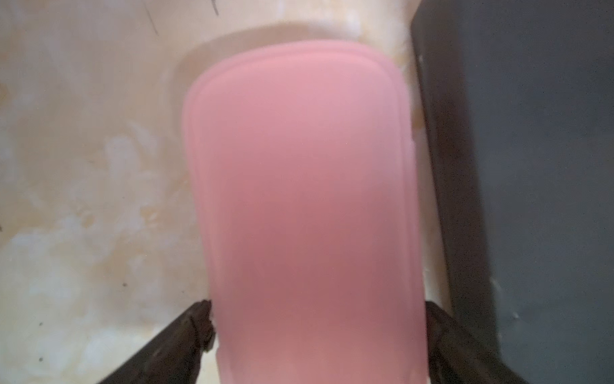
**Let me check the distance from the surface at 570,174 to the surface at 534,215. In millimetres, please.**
Approx. 14 millimetres.

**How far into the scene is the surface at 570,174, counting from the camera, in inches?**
Approx. 2.4 inches.

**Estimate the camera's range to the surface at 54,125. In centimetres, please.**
Approx. 9.2 centimetres.

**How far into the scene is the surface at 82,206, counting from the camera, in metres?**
Approx. 0.097 metres.

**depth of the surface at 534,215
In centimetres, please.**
Approx. 6.4 centimetres.

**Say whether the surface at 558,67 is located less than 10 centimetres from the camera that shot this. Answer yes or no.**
Yes.

